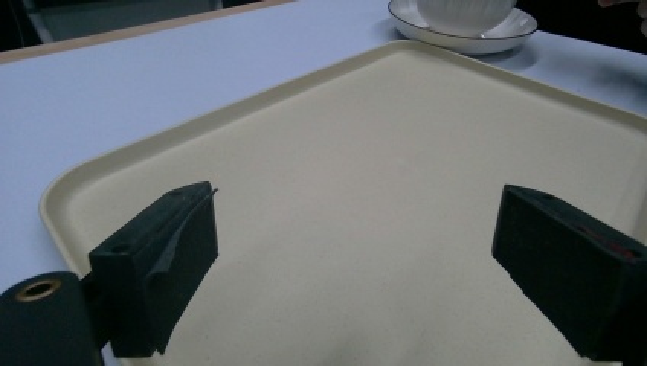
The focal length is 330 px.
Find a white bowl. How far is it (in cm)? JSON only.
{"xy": [455, 17], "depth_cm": 35.8}
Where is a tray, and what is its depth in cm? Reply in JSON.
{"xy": [360, 162], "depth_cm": 23.4}
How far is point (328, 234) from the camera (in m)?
0.19
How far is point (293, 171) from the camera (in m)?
0.22
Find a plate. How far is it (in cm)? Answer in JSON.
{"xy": [486, 43], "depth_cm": 35.3}
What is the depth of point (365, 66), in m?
0.35
